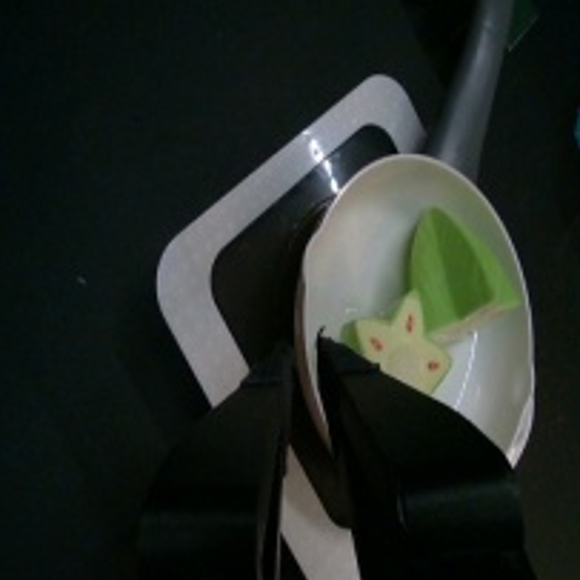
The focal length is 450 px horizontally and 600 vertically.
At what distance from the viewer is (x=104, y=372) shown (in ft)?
0.692

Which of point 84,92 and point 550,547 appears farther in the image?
point 550,547

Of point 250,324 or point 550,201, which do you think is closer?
point 250,324

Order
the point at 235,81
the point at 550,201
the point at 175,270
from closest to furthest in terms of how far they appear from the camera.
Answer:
the point at 175,270 → the point at 235,81 → the point at 550,201

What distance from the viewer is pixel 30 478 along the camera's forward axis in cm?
19.8

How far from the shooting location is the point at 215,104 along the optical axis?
239mm

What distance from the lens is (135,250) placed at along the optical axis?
220mm

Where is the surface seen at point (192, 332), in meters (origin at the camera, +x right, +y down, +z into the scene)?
(-0.042, 0.014, 0.195)

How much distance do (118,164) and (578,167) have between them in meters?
0.308

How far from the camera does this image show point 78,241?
0.213 metres

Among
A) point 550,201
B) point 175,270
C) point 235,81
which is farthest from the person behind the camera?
point 550,201

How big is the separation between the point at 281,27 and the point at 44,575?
239 millimetres

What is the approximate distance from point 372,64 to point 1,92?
0.198 metres

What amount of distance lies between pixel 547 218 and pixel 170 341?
0.256 meters

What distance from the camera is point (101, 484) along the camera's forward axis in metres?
0.206

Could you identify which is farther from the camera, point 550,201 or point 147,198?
point 550,201

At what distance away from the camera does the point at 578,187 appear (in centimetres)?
31.6

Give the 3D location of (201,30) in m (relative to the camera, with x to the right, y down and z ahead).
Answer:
(-0.048, -0.105, 0.241)

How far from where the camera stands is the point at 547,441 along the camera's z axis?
0.939 ft

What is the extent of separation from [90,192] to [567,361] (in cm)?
30.3

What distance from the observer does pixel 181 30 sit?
237 millimetres

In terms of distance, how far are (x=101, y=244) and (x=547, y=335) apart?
27.6cm

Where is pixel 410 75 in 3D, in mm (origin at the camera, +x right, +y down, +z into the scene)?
(75, -100, 278)
